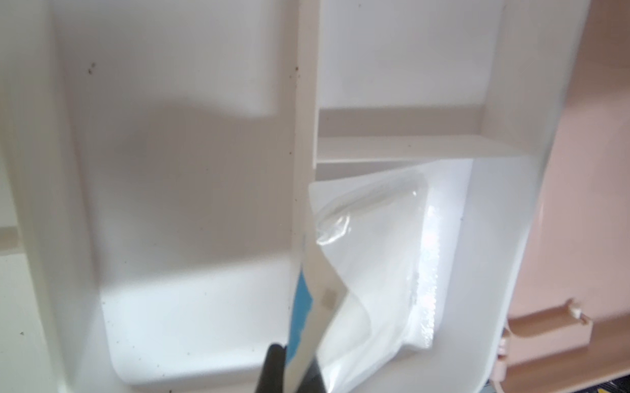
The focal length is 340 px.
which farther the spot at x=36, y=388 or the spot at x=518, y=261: The spot at x=36, y=388.
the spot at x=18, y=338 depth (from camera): 22.1 cm.
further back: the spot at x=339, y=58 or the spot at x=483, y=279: The spot at x=483, y=279.
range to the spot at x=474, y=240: 13.7 cm.
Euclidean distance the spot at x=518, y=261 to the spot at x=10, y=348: 30.0 cm.
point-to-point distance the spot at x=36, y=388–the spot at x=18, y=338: 3.8 cm.
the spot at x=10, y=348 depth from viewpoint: 22.1 cm.
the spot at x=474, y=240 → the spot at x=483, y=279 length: 1.5 cm.
